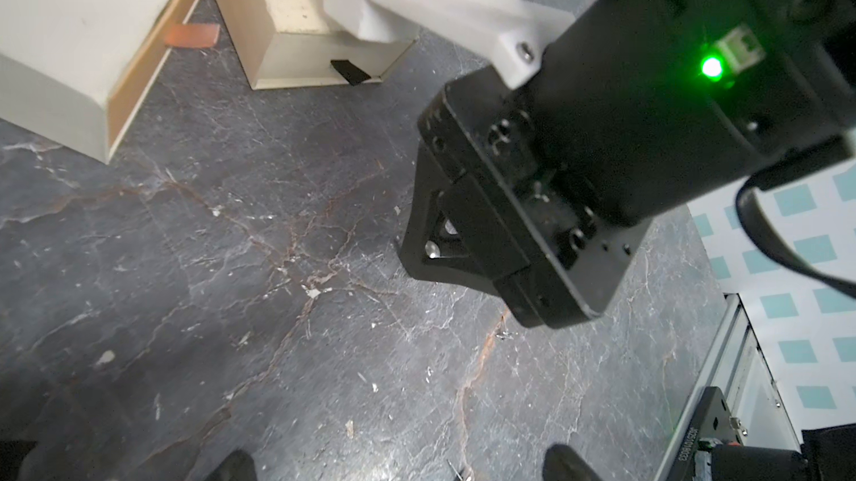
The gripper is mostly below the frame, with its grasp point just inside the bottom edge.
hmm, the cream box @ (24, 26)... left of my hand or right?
left
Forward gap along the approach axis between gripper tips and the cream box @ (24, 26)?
4.7 cm
